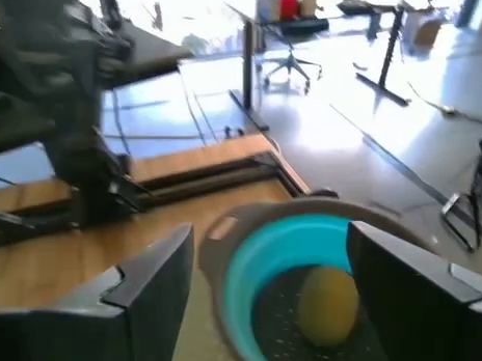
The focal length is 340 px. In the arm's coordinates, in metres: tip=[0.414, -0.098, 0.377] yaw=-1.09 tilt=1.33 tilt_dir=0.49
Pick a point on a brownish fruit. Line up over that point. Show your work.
Brownish fruit: pixel (328, 292)
Going straight down, the gripper lands: below the image
Gap right in the image ≈ 0.062 m
Gap up in the image ≈ 0.123 m
Image right, in the arm's axes = (cos(yaw), sin(yaw)) = (cos(-1.09), sin(-1.09)) = (0.462, -0.887)
Image up, in the arm's axes = (-sin(yaw), cos(yaw)) = (0.887, 0.462)
Move = gap right × image right + gap up × image up = 0.062 × (0.462, -0.887) + 0.123 × (0.887, 0.462) = (0.138, 0.002) m
Goal = tip + move = (0.414, -0.098) + (0.138, 0.002) = (0.552, -0.096) m
Distance to move = √(0.138² + 0.002²) = 0.138 m
Lined up before moving (within 0.02 m)? 0.138 ≥ 0.02, so no
